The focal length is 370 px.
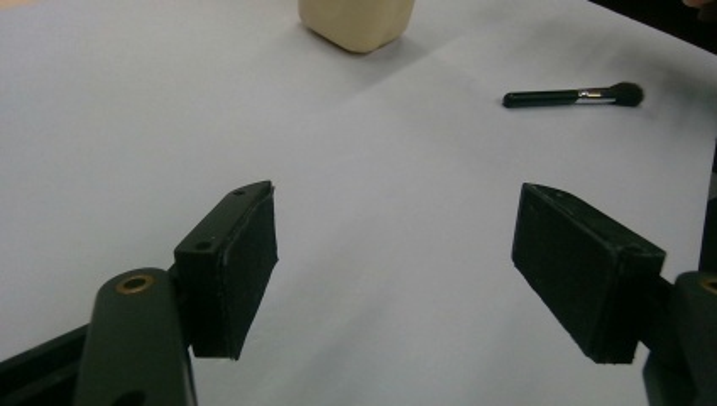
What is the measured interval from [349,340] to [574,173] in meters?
0.213

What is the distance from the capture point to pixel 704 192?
11.28 inches

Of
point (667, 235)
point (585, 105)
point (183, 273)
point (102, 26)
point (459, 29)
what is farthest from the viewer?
point (459, 29)

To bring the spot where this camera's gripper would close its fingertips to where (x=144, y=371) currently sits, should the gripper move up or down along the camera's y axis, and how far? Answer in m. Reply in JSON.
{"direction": "down", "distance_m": 0.021}

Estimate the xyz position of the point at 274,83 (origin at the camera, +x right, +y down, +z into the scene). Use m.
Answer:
(-0.063, -0.090, 0.277)

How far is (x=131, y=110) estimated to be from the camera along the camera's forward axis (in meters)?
0.235

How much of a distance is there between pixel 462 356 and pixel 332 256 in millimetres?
81

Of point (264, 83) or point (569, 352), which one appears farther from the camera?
point (264, 83)

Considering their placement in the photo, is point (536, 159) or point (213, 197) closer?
point (213, 197)

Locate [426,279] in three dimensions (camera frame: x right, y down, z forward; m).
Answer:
(0.037, 0.041, 0.198)

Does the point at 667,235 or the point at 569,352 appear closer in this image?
the point at 569,352

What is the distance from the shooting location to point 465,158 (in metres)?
0.263

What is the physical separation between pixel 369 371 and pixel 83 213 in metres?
0.162

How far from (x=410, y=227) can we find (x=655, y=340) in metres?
0.152

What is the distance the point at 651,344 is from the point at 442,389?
0.114 m

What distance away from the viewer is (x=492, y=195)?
24.5 centimetres

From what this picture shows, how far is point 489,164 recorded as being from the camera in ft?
0.861

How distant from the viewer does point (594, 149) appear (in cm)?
29.5

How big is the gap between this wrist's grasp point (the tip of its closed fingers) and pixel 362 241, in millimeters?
96

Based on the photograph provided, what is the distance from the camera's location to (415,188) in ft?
0.776

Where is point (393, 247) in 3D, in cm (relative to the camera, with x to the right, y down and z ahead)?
(1.9, 2.5, 20.7)

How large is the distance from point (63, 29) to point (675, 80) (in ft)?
1.879

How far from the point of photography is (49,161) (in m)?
0.200

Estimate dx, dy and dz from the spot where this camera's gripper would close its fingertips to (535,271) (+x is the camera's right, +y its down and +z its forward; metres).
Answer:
(0.036, 0.016, -0.016)

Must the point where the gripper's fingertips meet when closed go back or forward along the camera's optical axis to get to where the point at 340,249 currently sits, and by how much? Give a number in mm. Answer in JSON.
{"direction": "forward", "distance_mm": 89}

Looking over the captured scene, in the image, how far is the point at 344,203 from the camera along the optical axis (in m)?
0.219

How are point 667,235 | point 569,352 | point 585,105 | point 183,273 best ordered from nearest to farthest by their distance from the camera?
point 183,273, point 569,352, point 667,235, point 585,105
